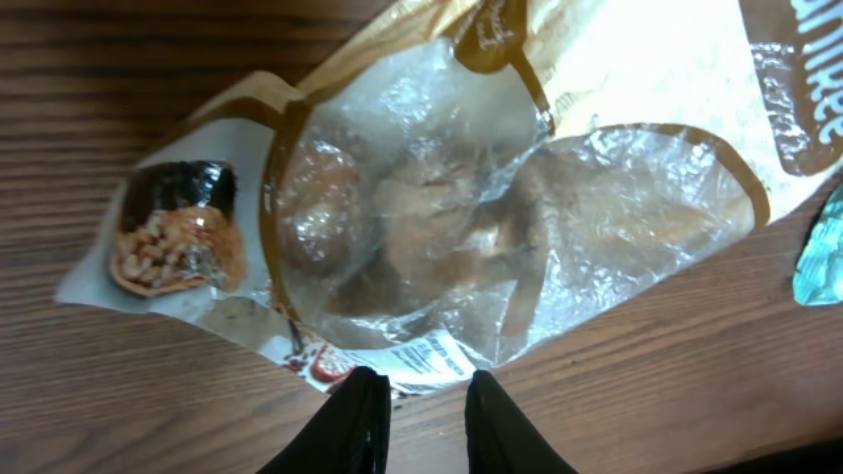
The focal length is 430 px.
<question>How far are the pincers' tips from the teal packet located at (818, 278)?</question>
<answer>0.220m</answer>
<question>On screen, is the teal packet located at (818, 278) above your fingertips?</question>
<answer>yes</answer>
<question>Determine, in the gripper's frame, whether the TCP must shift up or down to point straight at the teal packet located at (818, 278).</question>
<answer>down</answer>
